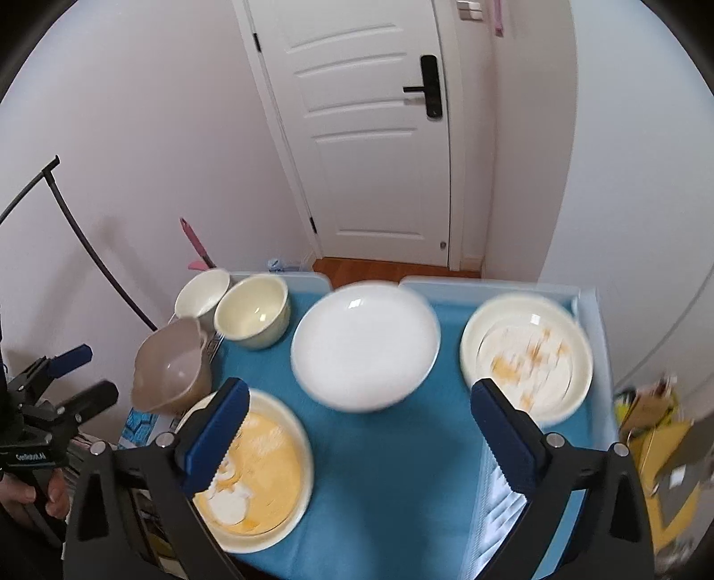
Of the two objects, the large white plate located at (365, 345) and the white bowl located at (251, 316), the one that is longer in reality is the large white plate.
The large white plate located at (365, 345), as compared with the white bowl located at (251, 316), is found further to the right in the image.
